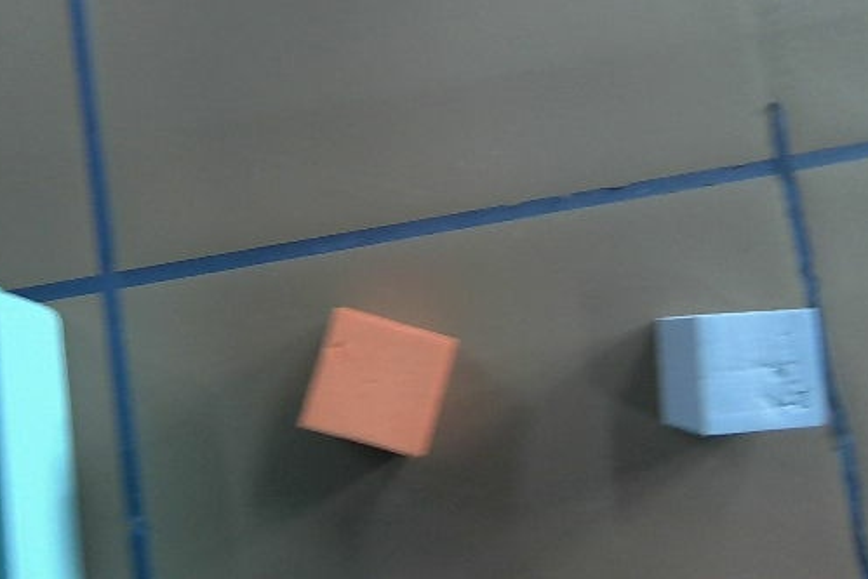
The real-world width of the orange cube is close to 6.4 cm.
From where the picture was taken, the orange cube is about 40.1 cm away.
